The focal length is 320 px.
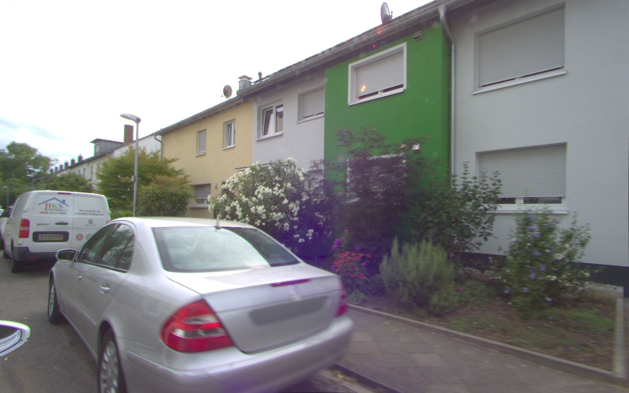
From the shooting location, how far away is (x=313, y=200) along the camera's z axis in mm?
7071

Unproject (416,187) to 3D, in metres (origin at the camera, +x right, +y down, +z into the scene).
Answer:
(2.07, -0.29, 6.56)

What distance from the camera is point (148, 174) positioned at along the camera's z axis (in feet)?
45.0

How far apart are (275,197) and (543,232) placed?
475 centimetres

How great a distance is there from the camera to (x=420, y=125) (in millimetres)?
7712

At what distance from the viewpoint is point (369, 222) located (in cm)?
680

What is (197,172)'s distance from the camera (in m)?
16.5

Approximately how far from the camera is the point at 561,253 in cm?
495

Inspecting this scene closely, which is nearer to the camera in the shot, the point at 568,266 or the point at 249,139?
the point at 568,266

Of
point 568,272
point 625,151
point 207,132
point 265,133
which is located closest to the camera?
point 568,272

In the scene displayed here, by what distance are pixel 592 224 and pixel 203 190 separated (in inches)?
596

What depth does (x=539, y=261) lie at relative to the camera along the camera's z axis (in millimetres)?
4073

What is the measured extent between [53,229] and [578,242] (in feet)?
36.1

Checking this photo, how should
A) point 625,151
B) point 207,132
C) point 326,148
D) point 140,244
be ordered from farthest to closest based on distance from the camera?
1. point 207,132
2. point 326,148
3. point 625,151
4. point 140,244

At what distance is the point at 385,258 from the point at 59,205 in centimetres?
756

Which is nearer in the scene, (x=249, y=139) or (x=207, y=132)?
(x=249, y=139)

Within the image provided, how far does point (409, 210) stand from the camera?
6.53 m

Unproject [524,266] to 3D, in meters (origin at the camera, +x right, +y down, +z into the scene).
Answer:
(2.71, 0.79, 4.16)

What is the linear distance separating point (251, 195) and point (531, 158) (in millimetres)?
6054

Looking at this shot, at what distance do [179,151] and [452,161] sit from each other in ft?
50.4

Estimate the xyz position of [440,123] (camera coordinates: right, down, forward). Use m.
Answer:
(2.89, -1.75, 7.39)

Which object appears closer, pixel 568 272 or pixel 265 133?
pixel 568 272

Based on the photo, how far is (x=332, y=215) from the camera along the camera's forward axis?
303 inches
